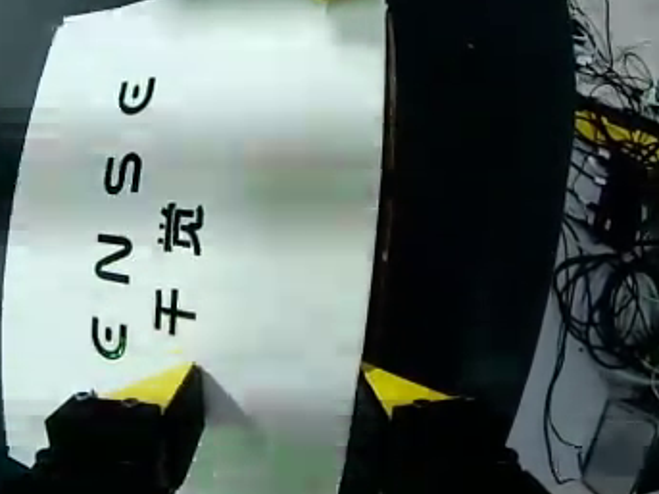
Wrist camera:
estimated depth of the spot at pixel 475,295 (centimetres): 15.6
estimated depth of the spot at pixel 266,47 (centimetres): 10.3
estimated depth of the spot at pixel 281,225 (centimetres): 10.1
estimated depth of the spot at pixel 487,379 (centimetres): 15.5
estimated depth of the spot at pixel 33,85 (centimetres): 16.8
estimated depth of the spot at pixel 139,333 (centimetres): 10.7
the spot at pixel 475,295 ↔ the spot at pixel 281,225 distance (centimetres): 9.4
